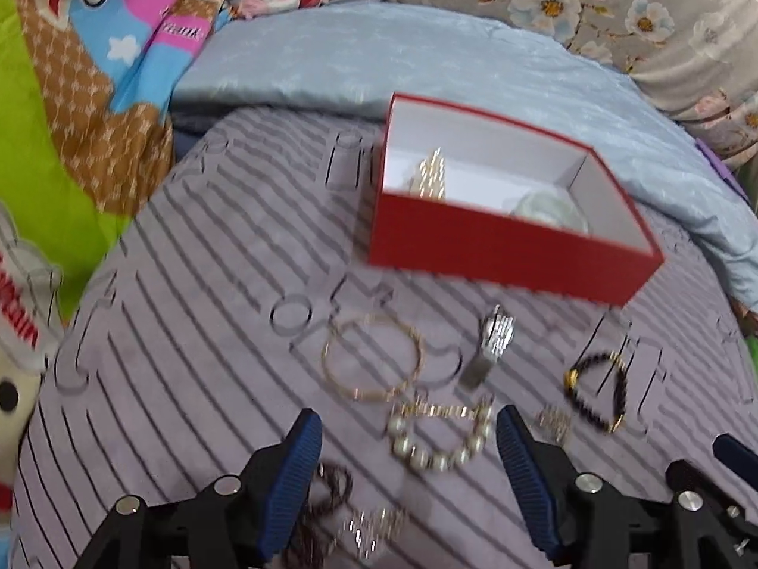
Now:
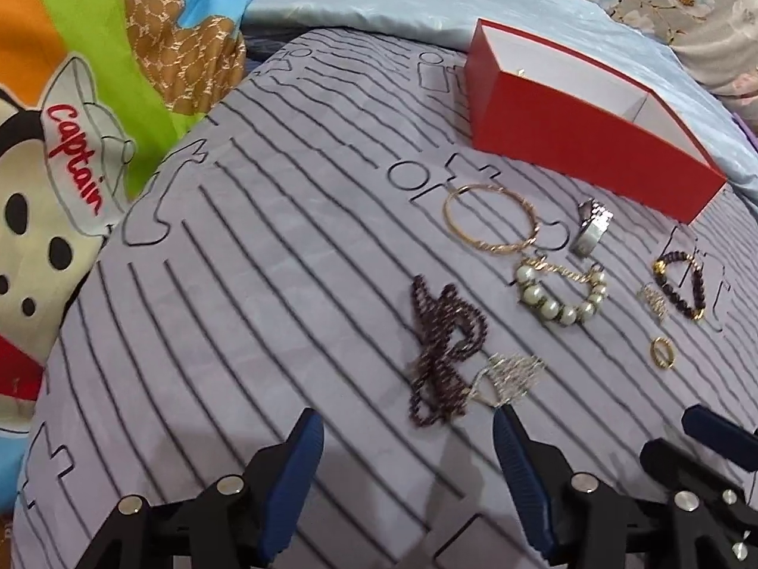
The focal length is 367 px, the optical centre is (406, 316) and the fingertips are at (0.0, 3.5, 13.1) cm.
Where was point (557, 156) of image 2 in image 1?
[459, 264]
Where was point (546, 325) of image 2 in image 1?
[417, 473]
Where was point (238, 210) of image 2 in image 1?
[138, 365]
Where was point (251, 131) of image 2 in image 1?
[153, 264]
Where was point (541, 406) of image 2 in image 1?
[403, 556]
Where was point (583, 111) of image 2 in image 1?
[480, 219]
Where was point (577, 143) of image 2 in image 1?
[479, 251]
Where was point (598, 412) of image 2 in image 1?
[468, 556]
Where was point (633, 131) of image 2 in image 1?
[543, 232]
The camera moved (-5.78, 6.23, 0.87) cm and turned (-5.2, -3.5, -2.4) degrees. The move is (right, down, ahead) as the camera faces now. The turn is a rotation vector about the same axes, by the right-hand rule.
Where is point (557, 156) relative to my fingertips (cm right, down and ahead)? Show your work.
Match in image 1: (459, 264)
Lens distortion: too large to triangulate
Estimated depth ~ 23.6 cm
Right of the camera ~ 11.1 cm
Down from the camera ~ -11.8 cm
From the fingertips = (right, down, depth) - fingertips = (11.1, -11.8, 23.6) - (0.0, 3.5, 13.1) = (11.1, -15.3, 10.5) cm
Is that point where the fingertips would close? no
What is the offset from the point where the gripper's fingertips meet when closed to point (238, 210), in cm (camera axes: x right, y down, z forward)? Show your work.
Match in image 1: (138, 365)
Lens distortion: too large to triangulate
Estimated depth ~ 17.4 cm
Right of the camera ~ -8.9 cm
Down from the camera ~ -5.6 cm
From the fingertips = (right, down, depth) - fingertips = (-8.9, -5.6, 17.4) - (0.0, 3.5, 13.1) = (-8.9, -9.1, 4.3) cm
Is that point where the fingertips would close? no
